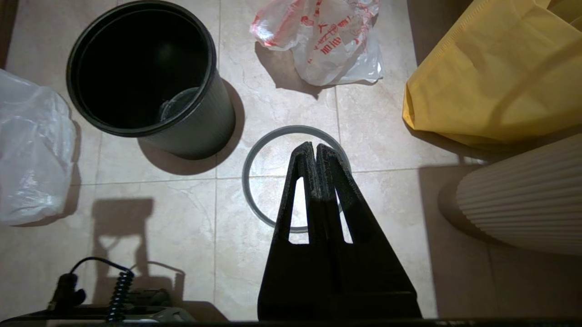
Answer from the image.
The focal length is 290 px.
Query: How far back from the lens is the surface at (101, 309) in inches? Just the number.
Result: 17.6
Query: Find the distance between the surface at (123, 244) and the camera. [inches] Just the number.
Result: 27.3
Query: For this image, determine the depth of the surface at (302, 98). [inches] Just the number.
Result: 29.3
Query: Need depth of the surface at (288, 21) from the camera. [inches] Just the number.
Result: 19.7
